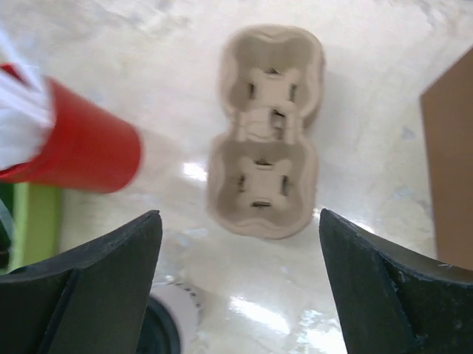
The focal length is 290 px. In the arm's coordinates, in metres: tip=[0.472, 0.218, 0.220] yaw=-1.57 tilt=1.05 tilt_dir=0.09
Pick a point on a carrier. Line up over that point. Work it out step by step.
Carrier: pixel (267, 133)
Where the gripper would land: (261, 223)
Error right in the image ≈ 0.007 m
Error up in the image ≈ 0.084 m
Image right, in the arm's axes = (cos(yaw), sin(yaw)) = (cos(-1.57), sin(-1.57)) = (0.001, -1.000)
Image up, in the arm's axes = (-sin(yaw), cos(yaw)) = (1.000, 0.001)
Move = error right × image right + error up × image up = 0.007 × (0.001, -1.000) + 0.084 × (1.000, 0.001) = (0.084, -0.007) m
Goal = tip + move = (0.472, 0.218) + (0.084, -0.007) = (0.556, 0.211) m
Length of the move = √(0.084² + (-0.007)²) = 0.084 m
Lined up already (within 0.02 m)? 0.084 ≥ 0.02, so no
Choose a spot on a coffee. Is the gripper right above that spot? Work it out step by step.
Coffee: pixel (166, 324)
Where the gripper would land: (261, 223)
Error right in the image ≈ -0.078 m
Error up in the image ≈ -0.085 m
Image right, in the arm's axes = (cos(yaw), sin(yaw)) = (cos(-1.57), sin(-1.57)) = (0.001, -1.000)
Image up, in the arm's axes = (-sin(yaw), cos(yaw)) = (1.000, 0.001)
Move = error right × image right + error up × image up = -0.078 × (0.001, -1.000) + (-0.085) × (1.000, 0.001) = (-0.085, 0.078) m
Goal = tip + move = (0.472, 0.218) + (-0.085, 0.078) = (0.387, 0.296) m
Length of the move = √((-0.085)² + 0.078²) = 0.115 m
Lined up (within 0.02 m)? 0.115 ≥ 0.02, so no
